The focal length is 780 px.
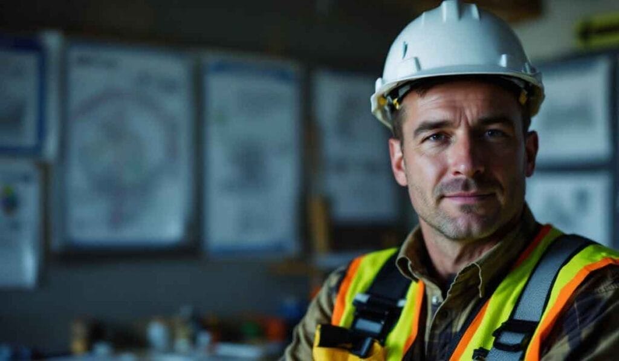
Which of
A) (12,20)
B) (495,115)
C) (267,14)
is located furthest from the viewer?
(267,14)

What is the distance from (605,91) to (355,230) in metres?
1.35

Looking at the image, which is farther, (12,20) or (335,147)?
(335,147)

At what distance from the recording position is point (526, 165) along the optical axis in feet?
5.21

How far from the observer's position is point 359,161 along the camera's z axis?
3.92 m

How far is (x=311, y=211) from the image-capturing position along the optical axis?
12.2 feet

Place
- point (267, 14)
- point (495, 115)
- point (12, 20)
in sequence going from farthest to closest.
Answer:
point (267, 14) > point (12, 20) > point (495, 115)

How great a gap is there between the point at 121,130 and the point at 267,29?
33.5 inches

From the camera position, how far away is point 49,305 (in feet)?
10.2

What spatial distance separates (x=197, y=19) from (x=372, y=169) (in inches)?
45.8

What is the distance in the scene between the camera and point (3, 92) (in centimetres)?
303

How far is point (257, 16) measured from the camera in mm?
3607

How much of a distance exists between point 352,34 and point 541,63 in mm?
928

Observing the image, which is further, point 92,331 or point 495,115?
point 92,331

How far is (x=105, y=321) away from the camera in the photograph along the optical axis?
3.22 metres

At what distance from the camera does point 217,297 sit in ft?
11.5

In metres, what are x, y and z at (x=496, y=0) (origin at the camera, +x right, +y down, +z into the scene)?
(0.84, -0.80, 3.49)

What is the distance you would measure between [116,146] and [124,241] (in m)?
0.40

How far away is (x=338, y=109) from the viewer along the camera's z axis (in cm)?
383

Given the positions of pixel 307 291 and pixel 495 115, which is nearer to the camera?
pixel 495 115

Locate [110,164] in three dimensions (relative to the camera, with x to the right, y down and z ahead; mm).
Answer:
(-823, -68, 3240)

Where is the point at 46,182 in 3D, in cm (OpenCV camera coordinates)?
(-105, 1, 311)

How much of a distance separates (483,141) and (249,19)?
2290 mm
